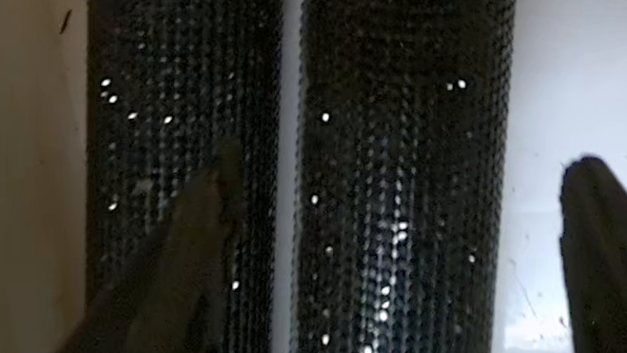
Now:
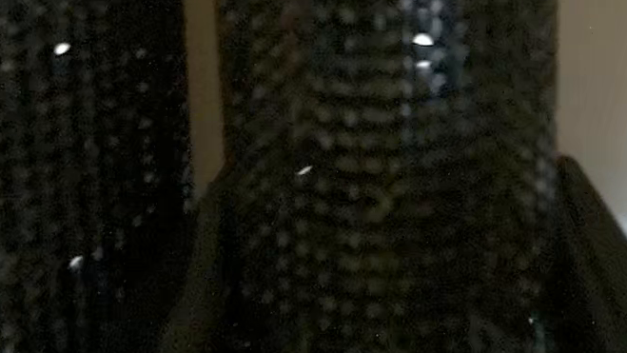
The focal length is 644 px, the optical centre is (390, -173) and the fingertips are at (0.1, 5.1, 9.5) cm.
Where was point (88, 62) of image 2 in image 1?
out of view
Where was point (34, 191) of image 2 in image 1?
out of view
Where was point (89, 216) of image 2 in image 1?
[228, 19]
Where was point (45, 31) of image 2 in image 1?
out of view
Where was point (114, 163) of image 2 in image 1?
out of view
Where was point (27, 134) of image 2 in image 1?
out of view
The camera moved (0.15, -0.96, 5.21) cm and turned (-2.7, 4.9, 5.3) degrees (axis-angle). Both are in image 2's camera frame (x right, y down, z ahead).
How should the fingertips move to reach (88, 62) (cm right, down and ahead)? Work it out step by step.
Match in image 1: out of view, so can't triangulate
Depth by eye ≈ 8.0 cm
Right of the camera ≈ -3.8 cm
Down from the camera ≈ 2.7 cm
From the fingertips = (right, down, depth) − fingertips = (-3.8, 2.7, 8.0) − (0.1, 5.1, 9.5) = (-3.9, -2.4, -1.5) cm
Between the fingers? no
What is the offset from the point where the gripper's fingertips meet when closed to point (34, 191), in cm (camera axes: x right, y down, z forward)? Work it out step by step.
Match in image 1: out of view, so can't triangulate
Depth by eye ≈ 7.8 cm
Right of the camera ≈ -4.3 cm
Down from the camera ≈ 4.1 cm
From the fingertips = (right, down, depth) − fingertips = (-4.3, 4.1, 7.8) − (0.1, 5.1, 9.5) = (-4.4, -1.0, -1.7) cm
Between the fingers? maybe
